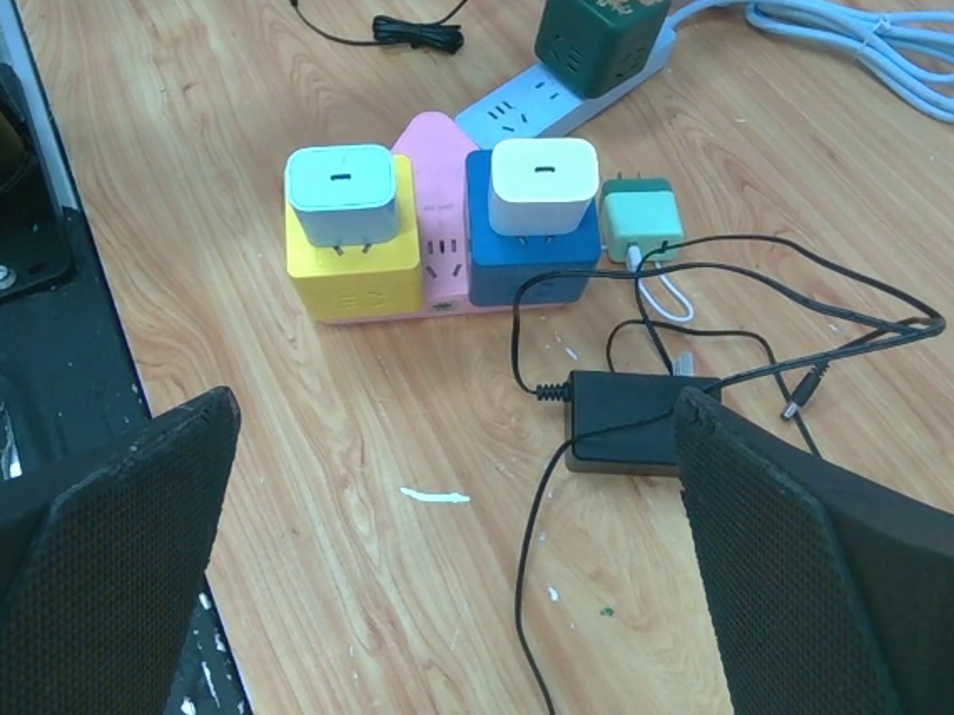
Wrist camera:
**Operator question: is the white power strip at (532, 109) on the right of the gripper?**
Yes.

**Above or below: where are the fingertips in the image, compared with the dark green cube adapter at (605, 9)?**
Below.

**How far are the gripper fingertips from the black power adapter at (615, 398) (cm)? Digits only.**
20.6

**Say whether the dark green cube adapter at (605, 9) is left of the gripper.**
No.

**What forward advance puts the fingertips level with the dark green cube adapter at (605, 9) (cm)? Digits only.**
31.3

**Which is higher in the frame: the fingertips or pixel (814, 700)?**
The fingertips.

